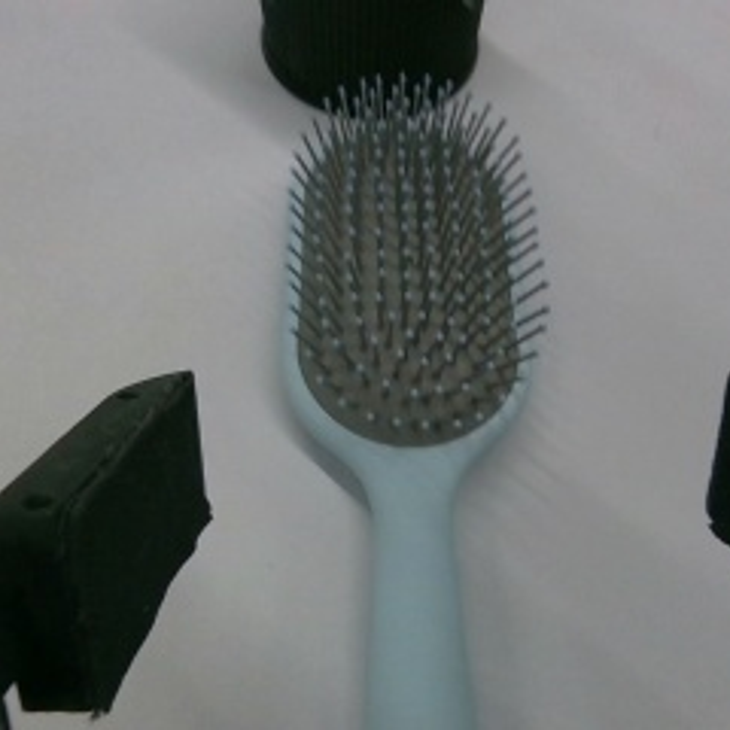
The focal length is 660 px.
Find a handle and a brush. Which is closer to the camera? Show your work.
Handle: pixel (418, 667), depth ≈ 15.5 cm
Brush: pixel (415, 281), depth ≈ 18.0 cm
Compare the depths: 15.5 < 18.0
Closer: handle
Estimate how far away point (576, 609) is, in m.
0.176
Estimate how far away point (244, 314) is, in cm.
20.5
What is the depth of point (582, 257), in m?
0.223
